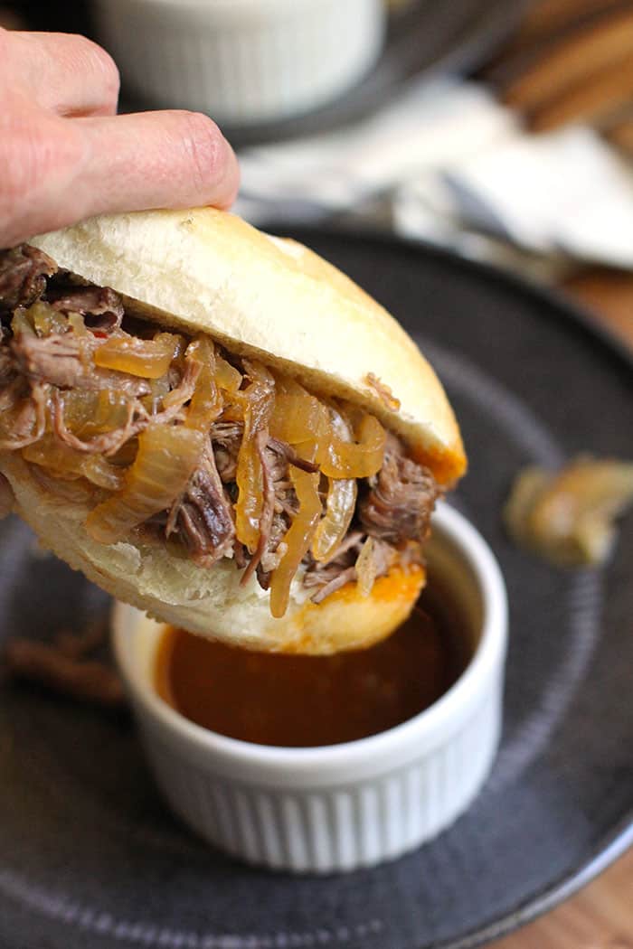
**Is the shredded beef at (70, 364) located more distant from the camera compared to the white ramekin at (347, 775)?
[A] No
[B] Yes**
A

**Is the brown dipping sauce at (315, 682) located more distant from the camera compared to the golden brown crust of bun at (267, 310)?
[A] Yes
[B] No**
A

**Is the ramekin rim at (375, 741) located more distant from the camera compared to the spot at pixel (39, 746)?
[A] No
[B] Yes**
A

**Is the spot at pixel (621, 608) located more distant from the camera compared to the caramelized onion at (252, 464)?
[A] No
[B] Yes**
B

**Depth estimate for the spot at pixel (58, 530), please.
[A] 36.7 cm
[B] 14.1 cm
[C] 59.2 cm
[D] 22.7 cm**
A

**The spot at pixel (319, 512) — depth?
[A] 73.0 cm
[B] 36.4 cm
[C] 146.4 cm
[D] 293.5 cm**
B

